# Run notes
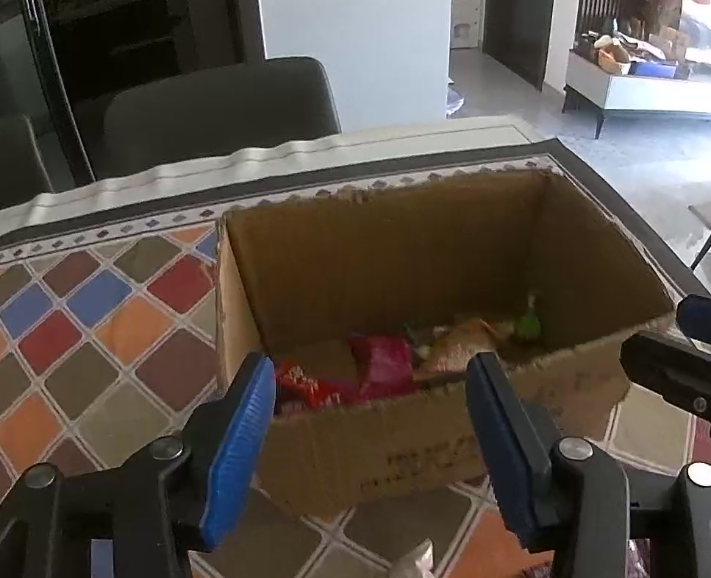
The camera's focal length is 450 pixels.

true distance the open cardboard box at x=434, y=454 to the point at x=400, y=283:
142mm
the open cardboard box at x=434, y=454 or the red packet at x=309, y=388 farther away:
the red packet
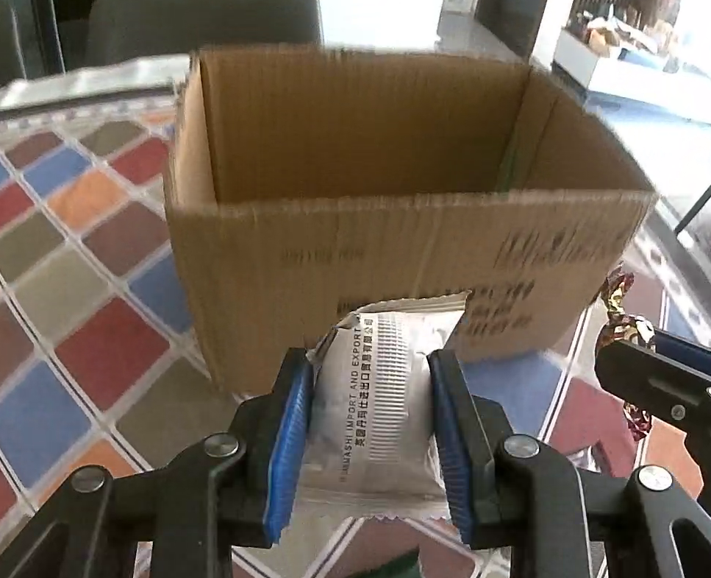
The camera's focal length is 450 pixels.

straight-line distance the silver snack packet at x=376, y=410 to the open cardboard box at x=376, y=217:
81mm
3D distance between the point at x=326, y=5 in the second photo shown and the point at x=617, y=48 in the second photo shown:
1560mm
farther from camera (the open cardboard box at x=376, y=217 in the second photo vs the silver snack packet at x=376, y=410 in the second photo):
the open cardboard box
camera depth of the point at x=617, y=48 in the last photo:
1752mm
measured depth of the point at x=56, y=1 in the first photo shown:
2263mm
